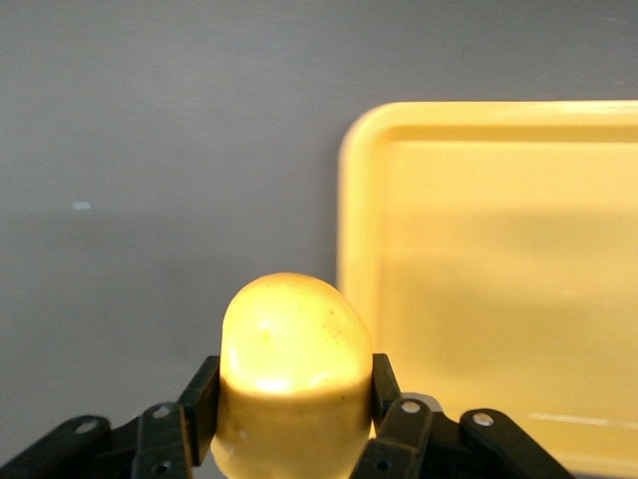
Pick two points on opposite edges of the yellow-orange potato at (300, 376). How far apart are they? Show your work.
Physical size ~ 5.5 cm
Endpoints: (220, 374), (371, 379)
Size in pixels = sqrt((371 - 220)**2 + (379 - 374)**2) = 151 px
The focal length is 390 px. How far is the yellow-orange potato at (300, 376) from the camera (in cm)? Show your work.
Depth = focal length * physical size / size in pixels = 390 * 5.5 / 151 = 14.2 cm
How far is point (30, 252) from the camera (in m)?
0.34
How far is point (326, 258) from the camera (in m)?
0.30
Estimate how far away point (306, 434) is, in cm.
12.9
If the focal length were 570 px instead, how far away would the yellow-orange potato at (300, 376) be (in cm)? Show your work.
Depth = focal length * physical size / size in pixels = 570 * 5.5 / 151 = 20.8 cm
